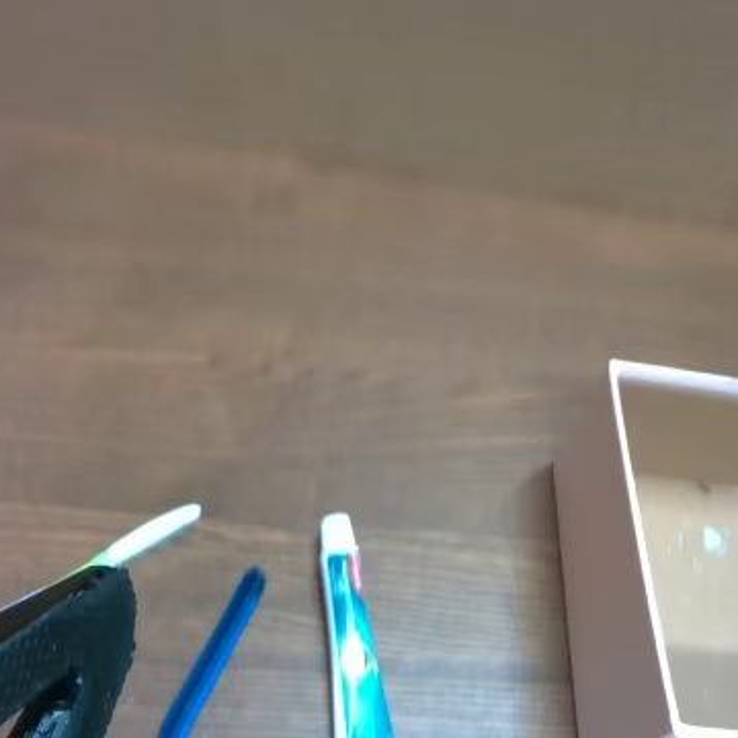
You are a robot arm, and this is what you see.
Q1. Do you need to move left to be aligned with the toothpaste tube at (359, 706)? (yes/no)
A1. Yes.

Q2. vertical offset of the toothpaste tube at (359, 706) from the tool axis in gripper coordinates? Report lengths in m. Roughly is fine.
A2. 0.20m down.

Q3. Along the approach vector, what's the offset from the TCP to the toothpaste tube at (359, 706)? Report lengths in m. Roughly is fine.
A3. 0.14m.

